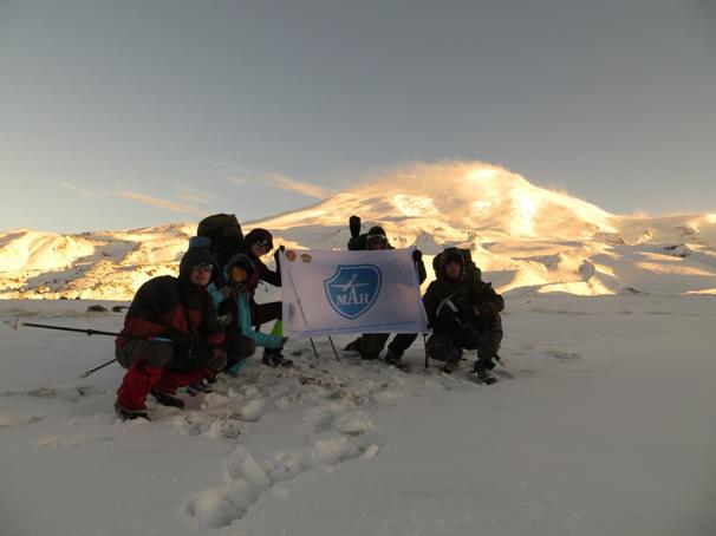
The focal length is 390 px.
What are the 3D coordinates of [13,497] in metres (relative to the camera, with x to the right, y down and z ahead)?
(-1.60, 1.07, 1.83)

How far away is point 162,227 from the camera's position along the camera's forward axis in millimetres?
42281

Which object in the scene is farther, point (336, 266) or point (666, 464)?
point (336, 266)

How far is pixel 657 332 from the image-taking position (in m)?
6.56

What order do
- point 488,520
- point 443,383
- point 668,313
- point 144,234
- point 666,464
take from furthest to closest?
point 144,234
point 668,313
point 443,383
point 666,464
point 488,520

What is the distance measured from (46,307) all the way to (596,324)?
1132cm

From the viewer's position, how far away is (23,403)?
3.05 metres

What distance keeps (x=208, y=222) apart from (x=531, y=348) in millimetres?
4514

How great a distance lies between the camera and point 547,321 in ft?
27.0

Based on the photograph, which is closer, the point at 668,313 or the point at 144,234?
the point at 668,313

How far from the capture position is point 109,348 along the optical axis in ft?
16.2

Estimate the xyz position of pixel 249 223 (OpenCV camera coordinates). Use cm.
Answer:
(-1641, -673, 5962)

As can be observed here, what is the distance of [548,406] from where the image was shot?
3088mm

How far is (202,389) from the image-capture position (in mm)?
3523

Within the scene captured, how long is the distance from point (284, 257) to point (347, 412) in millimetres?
2403

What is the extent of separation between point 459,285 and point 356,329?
134 cm

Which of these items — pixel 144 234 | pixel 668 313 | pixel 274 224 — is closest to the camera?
pixel 668 313

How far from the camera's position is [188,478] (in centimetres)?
204

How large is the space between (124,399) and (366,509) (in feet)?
6.58

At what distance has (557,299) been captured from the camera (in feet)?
44.0

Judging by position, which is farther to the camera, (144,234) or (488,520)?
(144,234)

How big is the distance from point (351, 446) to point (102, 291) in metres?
18.4

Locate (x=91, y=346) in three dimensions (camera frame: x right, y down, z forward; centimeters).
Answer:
(-339, 100, 500)
